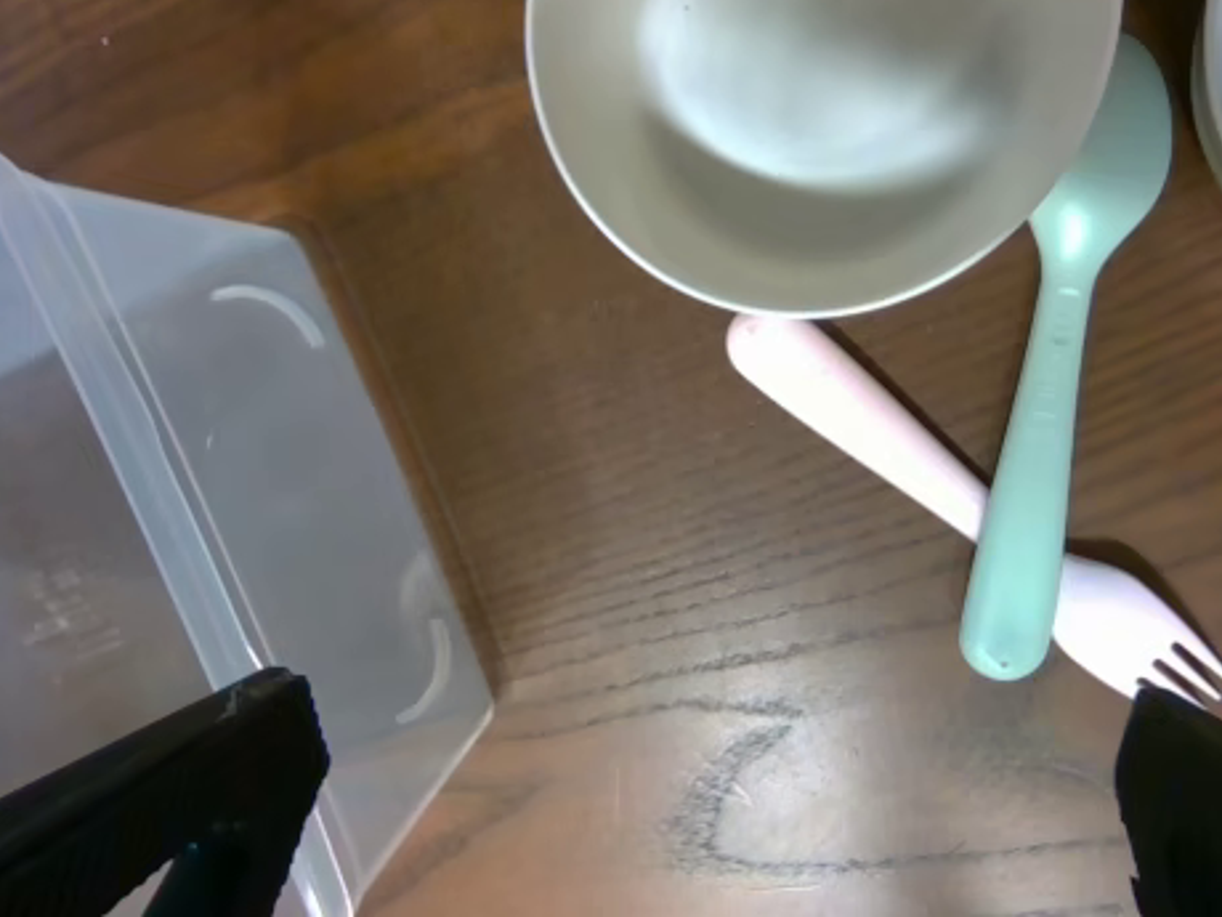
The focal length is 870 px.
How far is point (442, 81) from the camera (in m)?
0.238
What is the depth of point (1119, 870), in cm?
23.2
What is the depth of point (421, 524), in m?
0.259
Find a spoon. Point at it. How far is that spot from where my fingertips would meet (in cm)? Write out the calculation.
Where the fingertips would meet: at (705, 751), depth ≈ 9.5 cm
Spoon: at (1095, 208), depth ≈ 20.3 cm
Ahead = object depth − fingertip depth = 20.3 − 9.5 = 10.8 cm
Right of the fingertips ≈ 9.2 cm
Down from the fingertips ≈ -8.8 cm
Straight-line distance = √(ahead² + right² + down²) = √(10.8² + 9.2² + (-8.8)²) = 16.7 cm
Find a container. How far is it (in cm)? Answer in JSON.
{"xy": [38, 477], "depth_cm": 28.5}
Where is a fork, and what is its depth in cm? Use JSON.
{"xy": [1125, 636], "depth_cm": 21.7}
